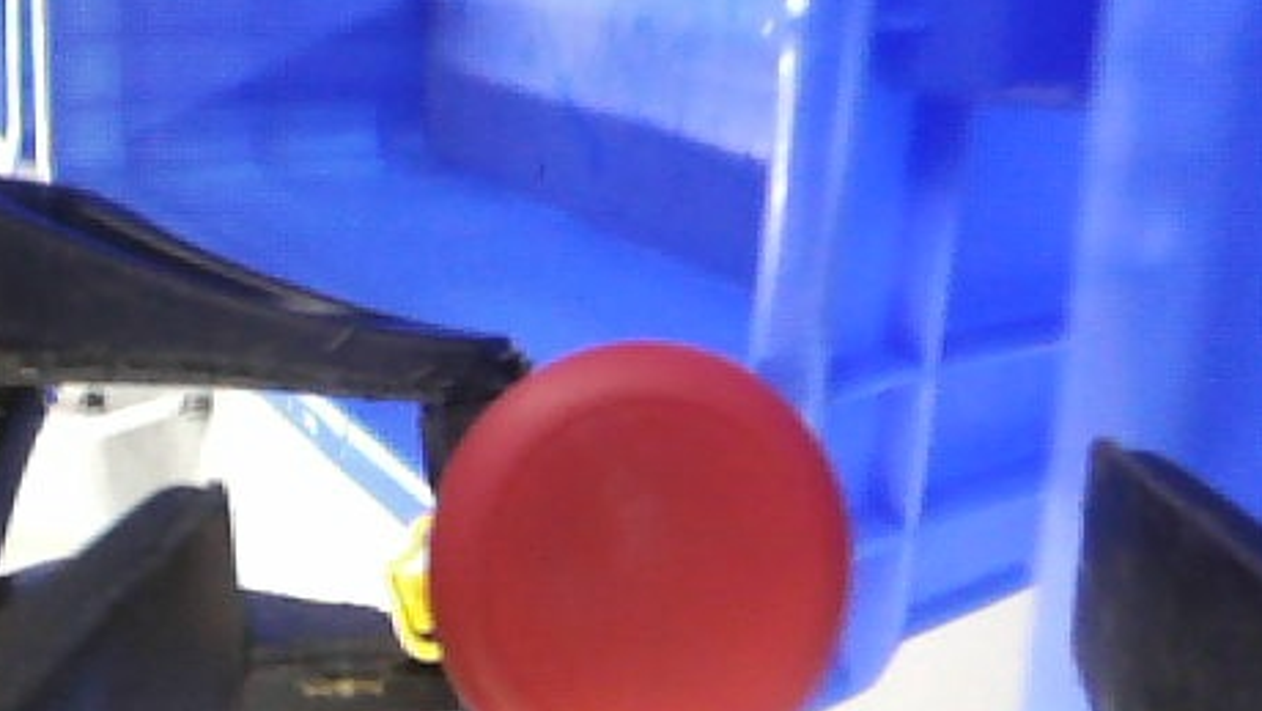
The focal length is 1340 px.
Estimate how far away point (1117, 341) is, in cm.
14.3
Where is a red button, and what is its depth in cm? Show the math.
Position in the image: (643, 547)
Edges: (432, 565), (849, 565)
Size in pixels = 849 - 432 = 417 px
Actual size: about 3.8 cm
Depth = focal length * actual size / size in pixels = 1340 * 3.8 / 417 = 12.2 cm
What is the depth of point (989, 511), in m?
0.219
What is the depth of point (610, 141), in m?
0.474
